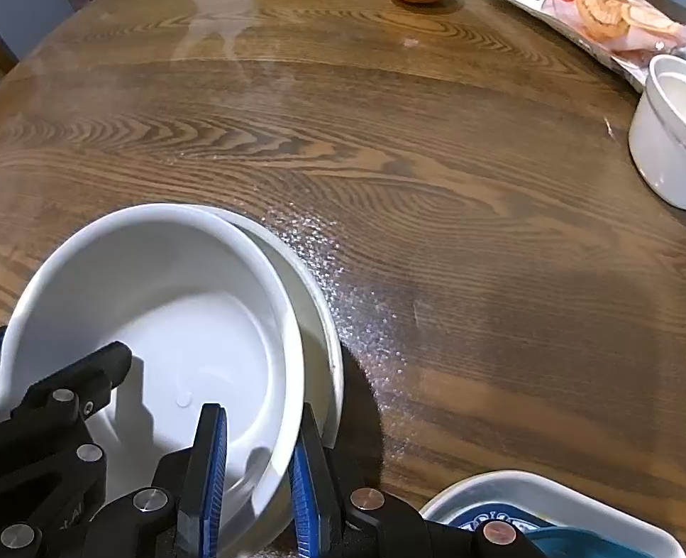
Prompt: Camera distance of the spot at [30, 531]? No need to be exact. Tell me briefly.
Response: The z-distance from the camera to the spot at [30, 531] is 0.05 m.

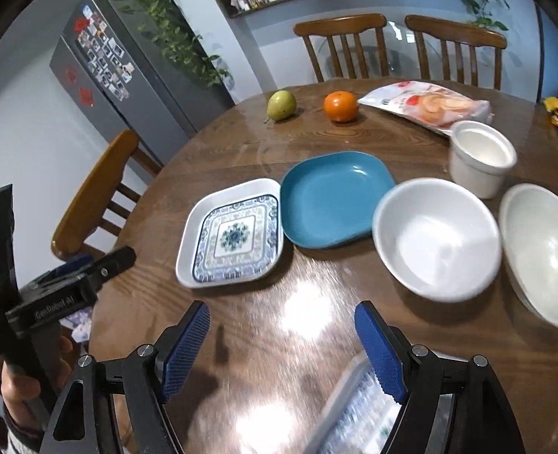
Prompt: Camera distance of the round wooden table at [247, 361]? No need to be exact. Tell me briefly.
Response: The z-distance from the camera to the round wooden table at [247, 361] is 0.20 m.

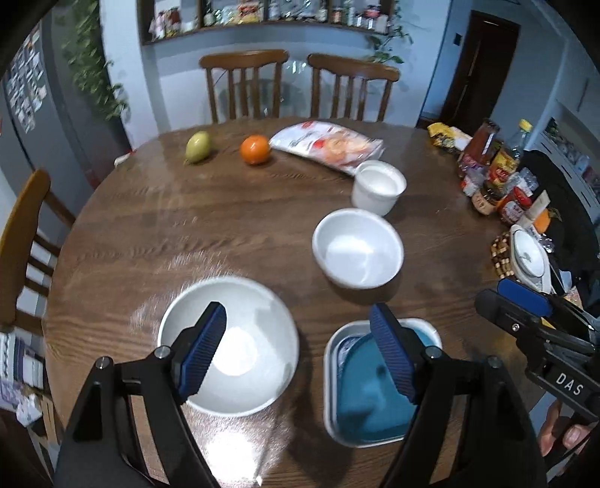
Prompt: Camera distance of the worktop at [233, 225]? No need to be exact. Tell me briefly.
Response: The z-distance from the camera to the worktop at [233, 225] is 0.35 m.

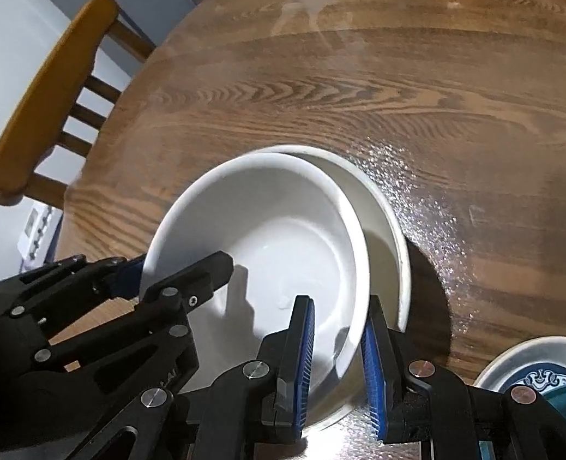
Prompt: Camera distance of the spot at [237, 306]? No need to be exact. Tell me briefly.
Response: The z-distance from the camera to the spot at [237, 306] is 0.18 m.

